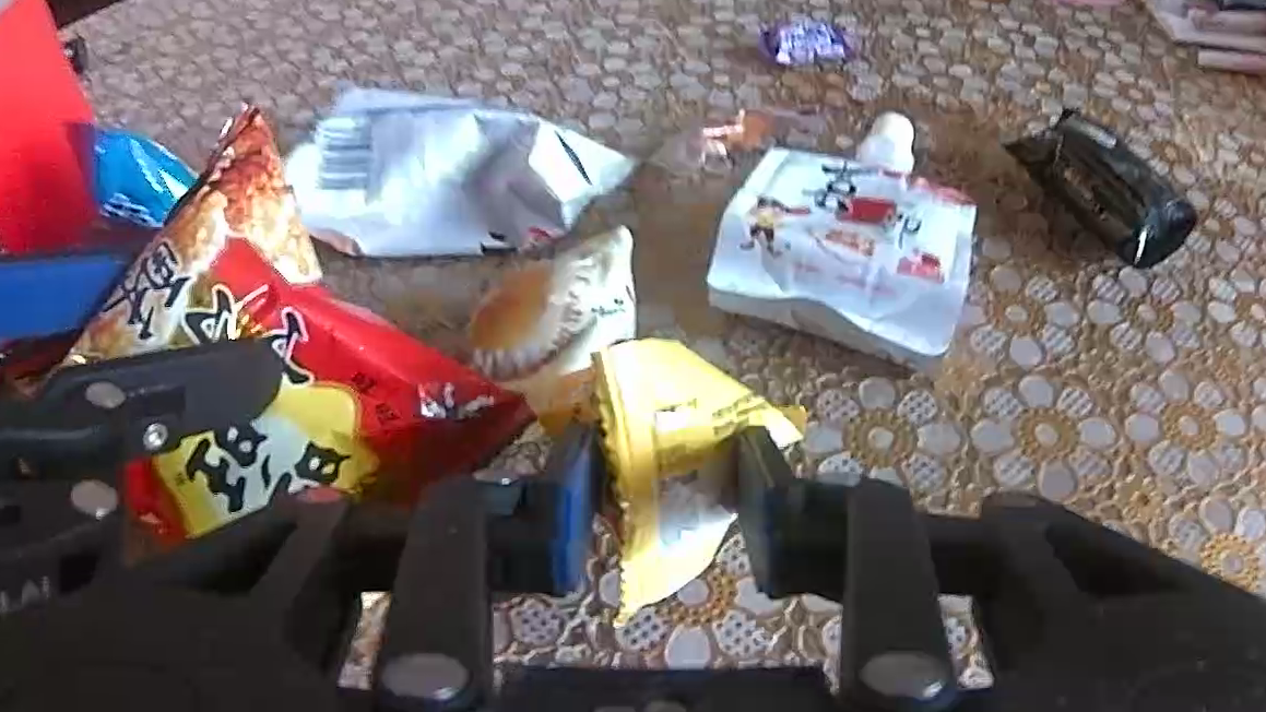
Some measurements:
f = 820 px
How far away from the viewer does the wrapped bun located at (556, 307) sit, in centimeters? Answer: It's about 20.8 centimeters away.
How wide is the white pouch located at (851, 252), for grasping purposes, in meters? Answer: Around 0.070 meters, I'd say.
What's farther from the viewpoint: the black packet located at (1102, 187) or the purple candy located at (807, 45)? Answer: Probably the purple candy.
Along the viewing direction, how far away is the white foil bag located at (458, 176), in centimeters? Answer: It's roughly 26.8 centimeters from the lens.
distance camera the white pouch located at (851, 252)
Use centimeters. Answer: 21.5 centimeters from the camera.
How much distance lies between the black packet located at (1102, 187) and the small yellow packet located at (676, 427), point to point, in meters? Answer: 0.193 meters
